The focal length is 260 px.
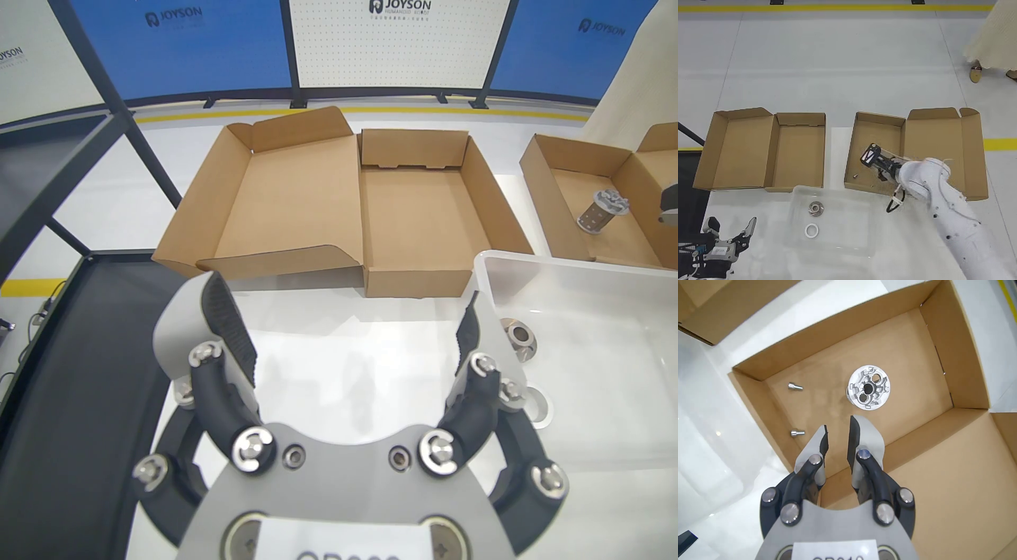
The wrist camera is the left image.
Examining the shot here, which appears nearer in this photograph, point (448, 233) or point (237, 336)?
point (237, 336)

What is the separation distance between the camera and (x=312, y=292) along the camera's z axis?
1.195 feet

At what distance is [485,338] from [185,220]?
36.2 cm

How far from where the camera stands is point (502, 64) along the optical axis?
146.5 cm

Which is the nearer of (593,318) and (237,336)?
(237,336)

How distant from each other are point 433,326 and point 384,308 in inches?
2.66

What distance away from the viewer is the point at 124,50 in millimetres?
1493

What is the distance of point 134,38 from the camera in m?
1.446

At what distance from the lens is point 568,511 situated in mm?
218

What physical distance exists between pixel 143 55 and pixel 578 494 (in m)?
2.632

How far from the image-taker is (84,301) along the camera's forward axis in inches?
22.70

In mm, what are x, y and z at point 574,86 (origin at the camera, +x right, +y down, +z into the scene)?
(1543, -1256, 1460)

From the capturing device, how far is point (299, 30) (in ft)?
4.925

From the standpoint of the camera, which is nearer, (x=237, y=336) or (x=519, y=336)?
(x=237, y=336)

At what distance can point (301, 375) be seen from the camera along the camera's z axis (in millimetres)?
304

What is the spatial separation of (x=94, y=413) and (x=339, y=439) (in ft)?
1.650

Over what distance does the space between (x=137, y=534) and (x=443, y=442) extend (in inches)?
12.94

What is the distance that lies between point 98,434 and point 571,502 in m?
0.704

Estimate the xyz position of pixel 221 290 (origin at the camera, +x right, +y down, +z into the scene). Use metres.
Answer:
(-0.050, 0.004, 0.110)

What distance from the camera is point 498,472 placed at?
0.795ft

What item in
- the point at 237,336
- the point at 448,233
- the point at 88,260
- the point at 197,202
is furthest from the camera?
the point at 88,260

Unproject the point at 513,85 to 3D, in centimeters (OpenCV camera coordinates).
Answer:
(115.6, -127.4, 154.0)

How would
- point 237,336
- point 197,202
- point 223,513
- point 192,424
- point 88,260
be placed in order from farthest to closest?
point 88,260 > point 197,202 > point 237,336 > point 192,424 > point 223,513
